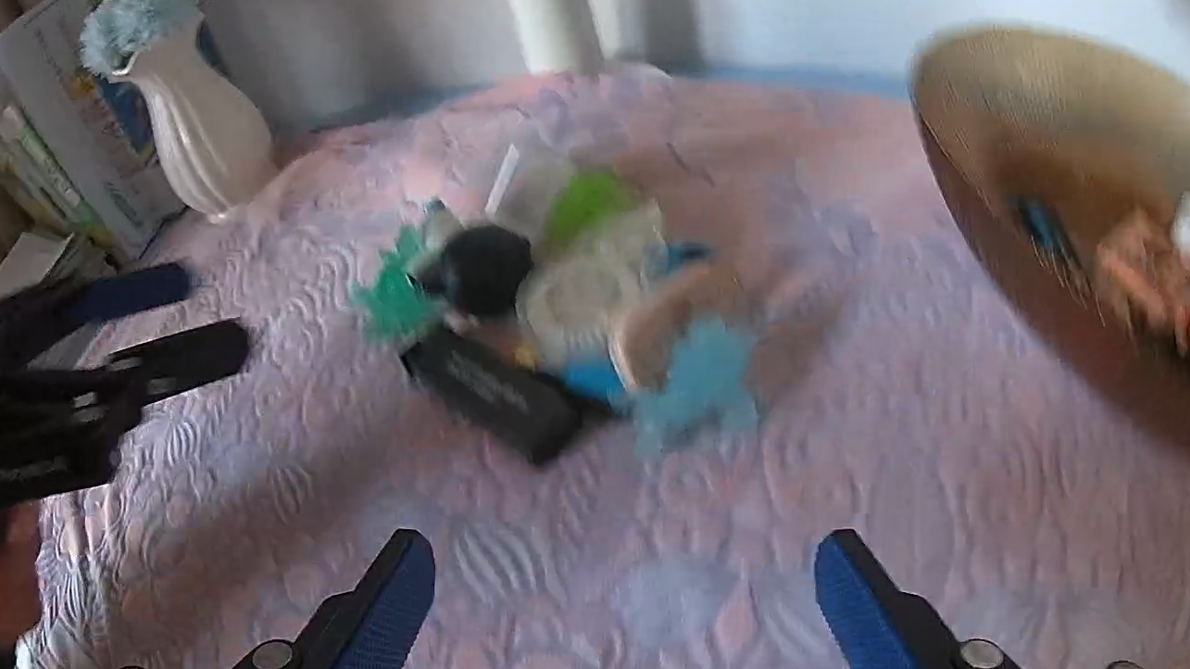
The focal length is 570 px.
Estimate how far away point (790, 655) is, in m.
0.137
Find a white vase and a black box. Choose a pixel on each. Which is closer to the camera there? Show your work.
White vase: pixel (202, 127), depth ≈ 30.6 cm
Black box: pixel (498, 400), depth ≈ 19.4 cm
Comparison: 19.4 < 30.6
Answer: black box
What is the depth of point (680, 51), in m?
0.364
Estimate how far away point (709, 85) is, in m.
0.293
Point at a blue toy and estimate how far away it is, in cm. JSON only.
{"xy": [697, 391], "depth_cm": 17.0}
